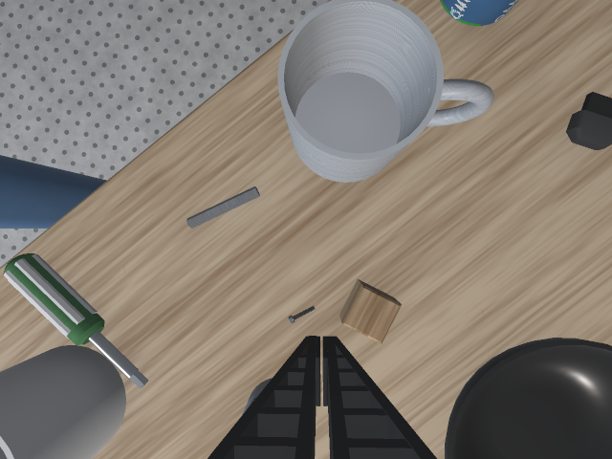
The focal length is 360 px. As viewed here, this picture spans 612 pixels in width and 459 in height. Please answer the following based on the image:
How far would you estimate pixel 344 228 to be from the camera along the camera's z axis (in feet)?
0.815

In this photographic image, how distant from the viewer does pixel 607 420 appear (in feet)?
0.769

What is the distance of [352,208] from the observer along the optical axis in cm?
24.8

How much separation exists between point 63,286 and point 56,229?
4.3 centimetres

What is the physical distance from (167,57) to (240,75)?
1140mm

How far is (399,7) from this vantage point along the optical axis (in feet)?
0.552

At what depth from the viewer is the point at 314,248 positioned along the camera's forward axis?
249 mm

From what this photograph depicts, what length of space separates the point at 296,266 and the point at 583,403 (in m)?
0.210

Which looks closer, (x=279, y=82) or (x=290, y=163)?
(x=279, y=82)

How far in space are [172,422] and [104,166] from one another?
3.852ft

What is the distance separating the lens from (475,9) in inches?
8.86

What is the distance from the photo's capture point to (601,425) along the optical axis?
9.31 inches

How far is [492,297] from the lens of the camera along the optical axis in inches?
9.65

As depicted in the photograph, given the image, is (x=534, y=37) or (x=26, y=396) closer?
(x=26, y=396)

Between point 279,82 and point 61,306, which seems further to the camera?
point 61,306

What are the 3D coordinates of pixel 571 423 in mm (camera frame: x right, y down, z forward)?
(175, 128, 239)

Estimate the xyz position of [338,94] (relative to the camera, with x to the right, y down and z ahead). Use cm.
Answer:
(2.2, -9.2, 24.5)
